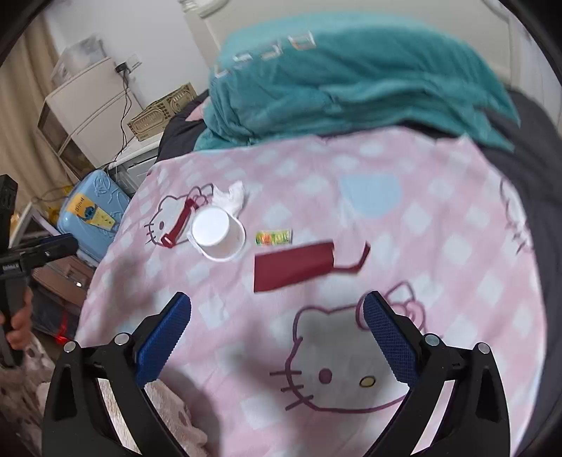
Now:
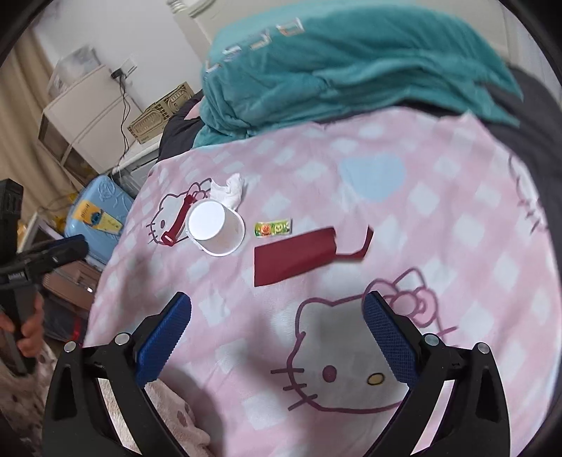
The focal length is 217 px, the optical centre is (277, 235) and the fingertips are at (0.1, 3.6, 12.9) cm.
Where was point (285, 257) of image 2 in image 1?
[285, 265]
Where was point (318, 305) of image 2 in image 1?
[315, 312]
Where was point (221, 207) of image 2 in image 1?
[225, 214]
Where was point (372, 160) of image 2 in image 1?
[370, 178]
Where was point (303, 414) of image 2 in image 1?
[298, 414]
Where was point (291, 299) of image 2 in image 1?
[289, 306]
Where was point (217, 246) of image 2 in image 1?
[219, 252]
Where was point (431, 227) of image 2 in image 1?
[422, 245]
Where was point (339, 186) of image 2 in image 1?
[338, 201]
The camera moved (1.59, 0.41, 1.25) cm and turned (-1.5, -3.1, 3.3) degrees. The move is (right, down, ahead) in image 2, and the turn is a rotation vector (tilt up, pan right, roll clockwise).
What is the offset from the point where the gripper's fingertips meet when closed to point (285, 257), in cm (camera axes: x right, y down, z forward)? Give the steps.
Match in image 1: (285, 265)
Lens distortion: small
With the camera's turn undone = (285, 265) rotated by (1.5, 3.1, -3.3) degrees = (298, 258)
Shift in x = 298 - 285 = 13 px
Pixels from centre = 298 - 277 = 21 px
Depth = (focal length * move right - pixels from centre * move ahead) / shift = (217 * 1.59 - 21 * 1.25) / 13 = (345.03 - 26.25) / 13 = 318.78 / 13 = 24.5 cm
Right of the camera = (x - centre x) * depth / focal length = (285 - 277) * 24.5 / 217 = 0.9 cm
Down from the camera = (y - centre y) * depth / focal length = (257 - 235) * 24.5 / 217 = 2.5 cm
From the fingertips = (right, down, depth) - fingertips = (0.9, 2.5, 24.5) - (0.1, 3.6, 12.9) = (0.8, -1.1, 11.6) cm
Would the fingertips close on that exact spot? no
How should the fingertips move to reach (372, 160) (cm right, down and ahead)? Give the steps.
Match in image 1: (370, 178)
Lens distortion: too large to triangulate
Depth by eye: about 25.6 cm
Right of the camera: about 12.6 cm
Down from the camera: about -9.9 cm
From the fingertips = (right, down, depth) - fingertips = (12.6, -9.9, 25.6) - (0.1, 3.6, 12.9) = (12.5, -13.5, 12.7) cm
Would the fingertips close on that exact spot? no
